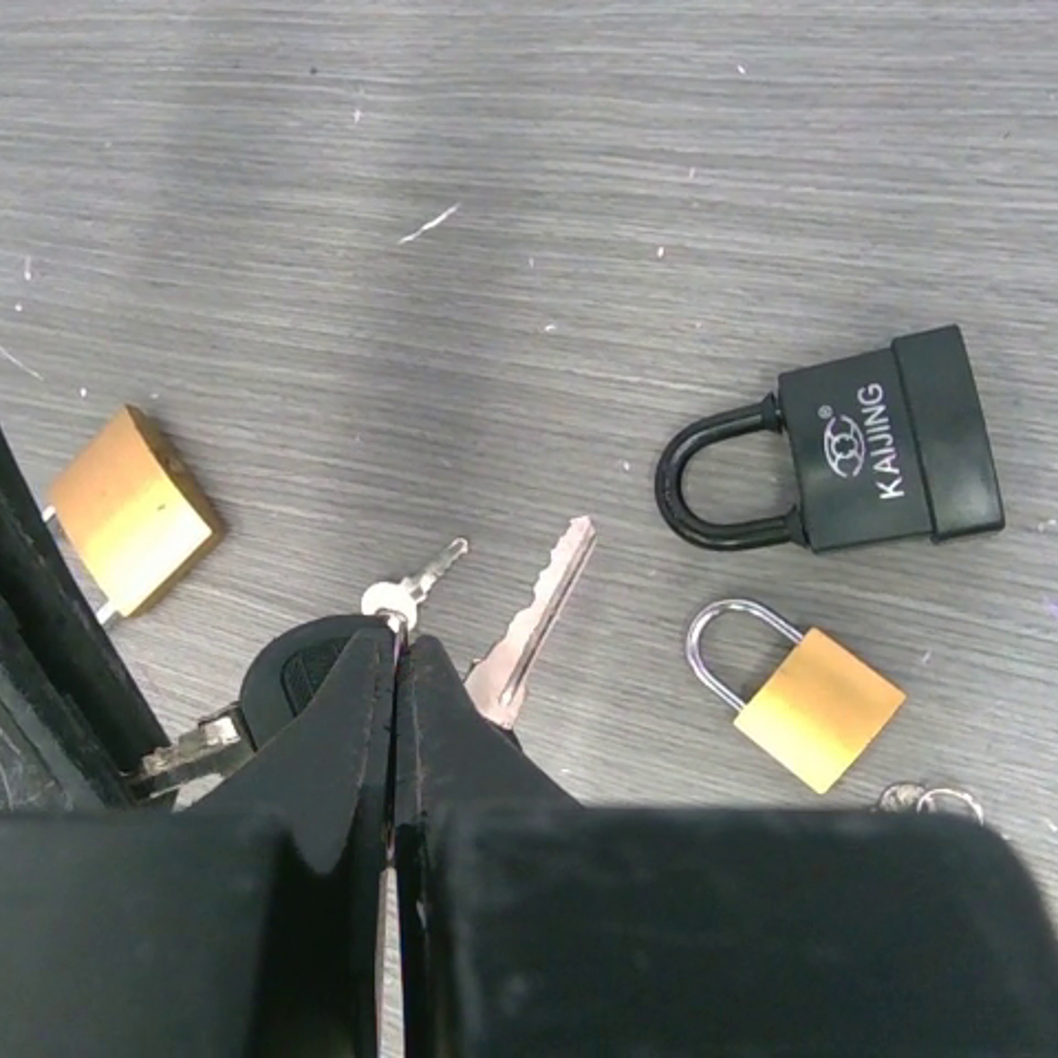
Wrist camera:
Question: Calling sorted(objects, key=lambda o: o.y) on pixel coordinates with y pointing down, which is last, the black padlock located at (873,413) or the brass padlock located at (816,715)?
Answer: The brass padlock.

Question: Stitching this image onto the right end of a panorama, would the brass padlock located at (816,715) sit nearer the stitch line than the far edge?
Answer: No.

